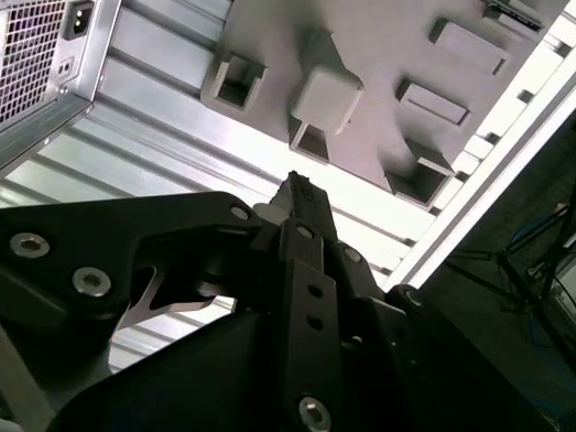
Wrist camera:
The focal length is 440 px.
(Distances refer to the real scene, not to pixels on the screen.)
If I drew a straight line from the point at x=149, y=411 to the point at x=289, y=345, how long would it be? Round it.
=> 1 inch
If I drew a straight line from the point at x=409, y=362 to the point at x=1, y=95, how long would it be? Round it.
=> 10 inches
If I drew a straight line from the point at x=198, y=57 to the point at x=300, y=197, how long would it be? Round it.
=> 9 inches
